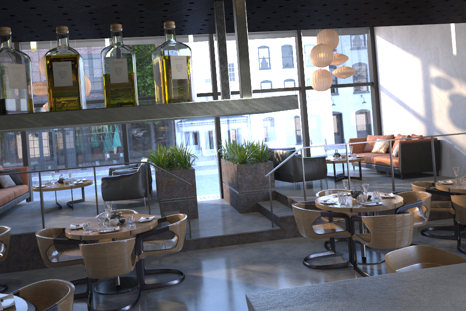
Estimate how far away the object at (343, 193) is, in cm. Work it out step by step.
Opposite edges: (331, 194), (350, 193)
True size ≈ 27.0 cm
Size in pixels = √((350 - 331)² + (194 - 193)²) = 19 px
Focal length ≈ 450 px
Distance = focal length × true size / size in pixels = 450 × 27.0 / 19 = 639.5 cm
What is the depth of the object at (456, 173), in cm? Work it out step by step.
Opposite edges: (457, 166), (457, 184)
True size ≈ 25.6 cm
Size in pixels = 184 - 166 = 18 px
Distance = focal length × true size / size in pixels = 450 × 25.6 / 18 = 640.0 cm
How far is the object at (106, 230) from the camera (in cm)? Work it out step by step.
Opposite edges: (92, 231), (119, 227)
True size ≈ 31.0 cm
Size in pixels = √((119 - 92)² + (231 - 227)²) = 27 px
Distance = focal length × true size / size in pixels = 450 × 31.0 / 27 = 516.7 cm
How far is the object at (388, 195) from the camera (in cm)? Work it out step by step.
Opposite edges: (379, 195), (394, 195)
True size ≈ 19.3 cm
Size in pixels = 394 - 379 = 15 px
Distance = focal length × true size / size in pixels = 450 × 19.3 / 15 = 579.0 cm
